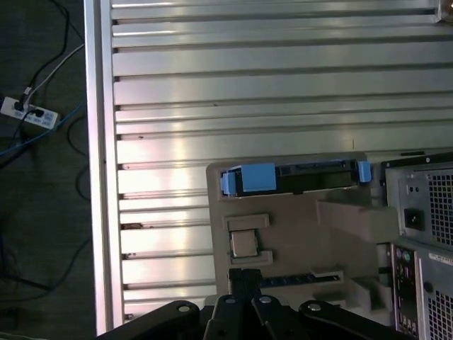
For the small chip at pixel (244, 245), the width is 3.3 cm.
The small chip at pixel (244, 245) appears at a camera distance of 35.7 cm.
